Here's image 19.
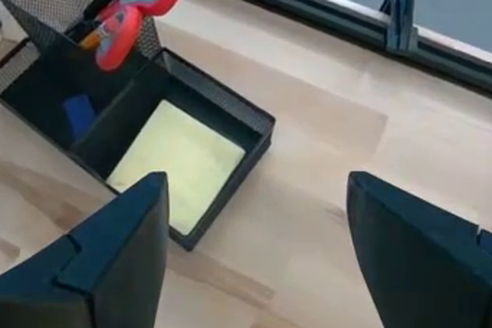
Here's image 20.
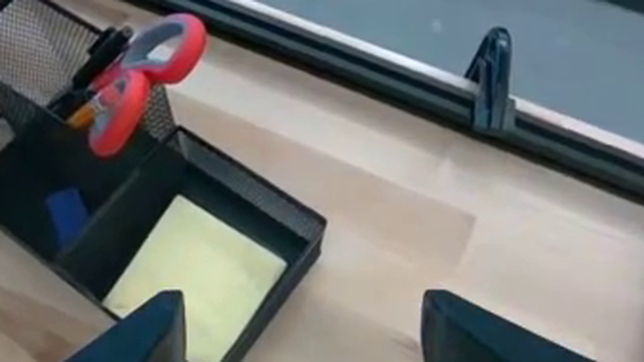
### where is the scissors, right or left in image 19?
Left.

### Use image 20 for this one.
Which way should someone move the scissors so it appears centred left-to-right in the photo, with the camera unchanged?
Right.

